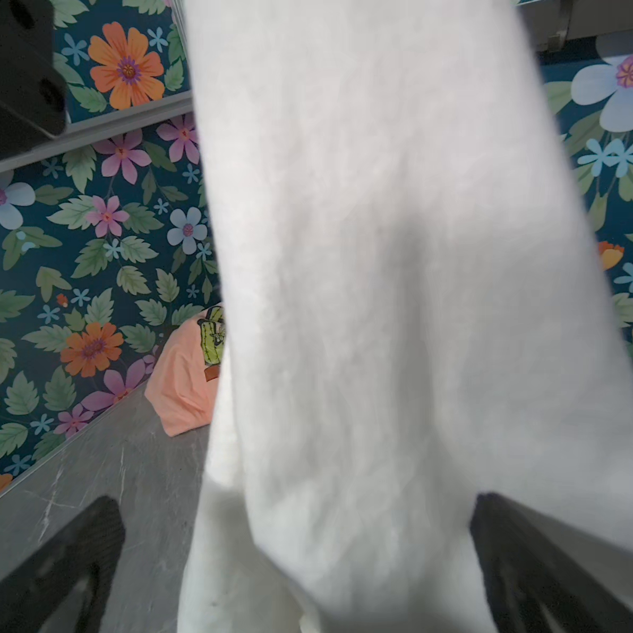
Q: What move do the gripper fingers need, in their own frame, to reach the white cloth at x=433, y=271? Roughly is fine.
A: right by 32 millimeters, up by 59 millimeters and forward by 11 millimeters
